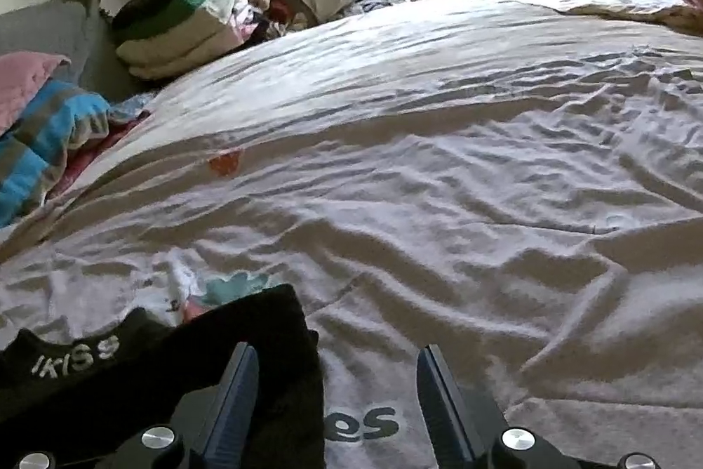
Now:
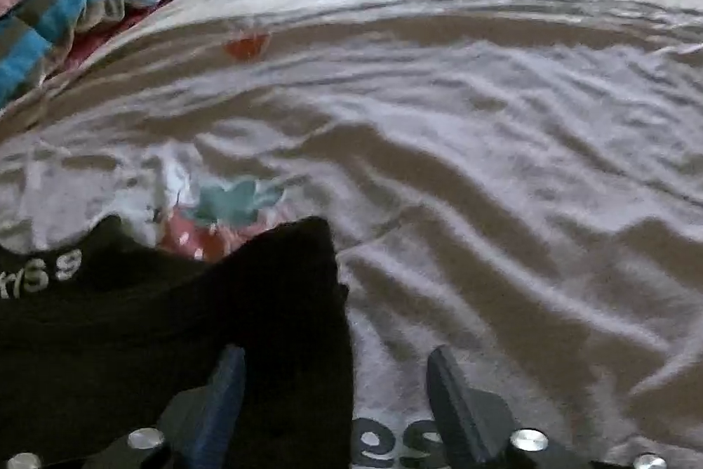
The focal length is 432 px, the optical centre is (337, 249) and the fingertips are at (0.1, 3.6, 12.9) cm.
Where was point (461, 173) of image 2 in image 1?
[391, 246]
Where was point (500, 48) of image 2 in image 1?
[425, 138]
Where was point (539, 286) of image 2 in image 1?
[447, 312]
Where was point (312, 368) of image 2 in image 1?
[299, 388]
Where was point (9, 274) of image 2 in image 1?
[55, 359]
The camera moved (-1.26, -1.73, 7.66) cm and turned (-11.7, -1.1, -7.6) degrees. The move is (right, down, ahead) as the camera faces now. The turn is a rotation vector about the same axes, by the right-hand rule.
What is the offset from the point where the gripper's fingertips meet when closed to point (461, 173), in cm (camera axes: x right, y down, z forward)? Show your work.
Match in image 1: (391, 246)
Lens distortion: too large to triangulate
Depth ≈ 18.5 cm
Right of the camera ≈ 5.5 cm
Down from the camera ≈ -3.4 cm
From the fingertips = (right, down, depth) - fingertips = (5.5, -3.4, 18.5) - (0.1, 3.6, 12.9) = (5.4, -7.0, 5.6) cm
Between the fingers? no
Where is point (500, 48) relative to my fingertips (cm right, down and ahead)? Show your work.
Match in image 1: (425, 138)
Lens distortion: too large to triangulate
Depth ≈ 27.3 cm
Right of the camera ≈ 11.8 cm
Down from the camera ≈ -14.6 cm
From the fingertips = (right, down, depth) - fingertips = (11.8, -14.6, 27.3) - (0.1, 3.6, 12.9) = (11.7, -18.2, 14.4) cm
Between the fingers? no
